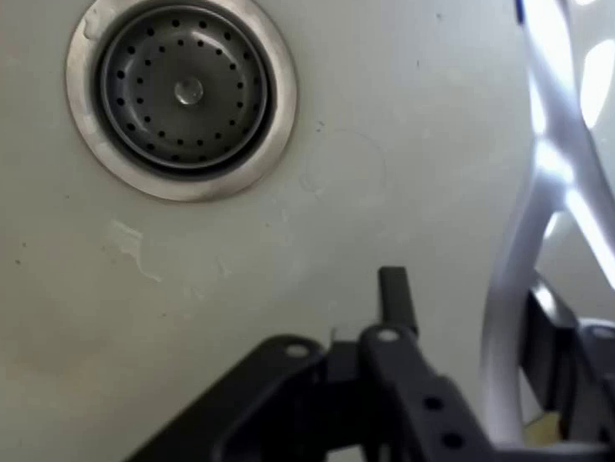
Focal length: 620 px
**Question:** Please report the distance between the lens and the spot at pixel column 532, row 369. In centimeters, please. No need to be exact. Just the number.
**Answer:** 15

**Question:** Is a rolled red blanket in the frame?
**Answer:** no

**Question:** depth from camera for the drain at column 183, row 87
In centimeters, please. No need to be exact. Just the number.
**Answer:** 31

